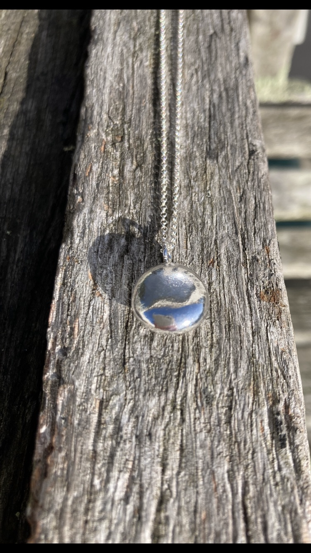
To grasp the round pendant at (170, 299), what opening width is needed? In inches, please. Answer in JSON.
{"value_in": 0.9}
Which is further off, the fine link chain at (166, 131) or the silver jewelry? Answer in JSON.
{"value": "fine link chain"}
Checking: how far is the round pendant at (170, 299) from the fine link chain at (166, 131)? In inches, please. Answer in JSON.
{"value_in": 2.4}
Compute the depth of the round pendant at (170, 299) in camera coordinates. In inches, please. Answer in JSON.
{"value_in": 6.0}
